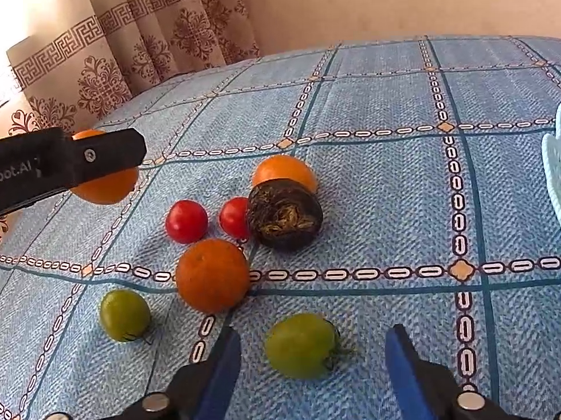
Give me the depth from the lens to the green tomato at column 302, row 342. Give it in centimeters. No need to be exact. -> 13
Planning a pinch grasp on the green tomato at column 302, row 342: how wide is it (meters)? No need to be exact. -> 0.03
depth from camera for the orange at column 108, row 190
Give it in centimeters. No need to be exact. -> 15
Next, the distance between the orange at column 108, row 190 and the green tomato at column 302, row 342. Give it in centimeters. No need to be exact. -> 11
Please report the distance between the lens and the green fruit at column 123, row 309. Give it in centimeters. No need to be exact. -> 17
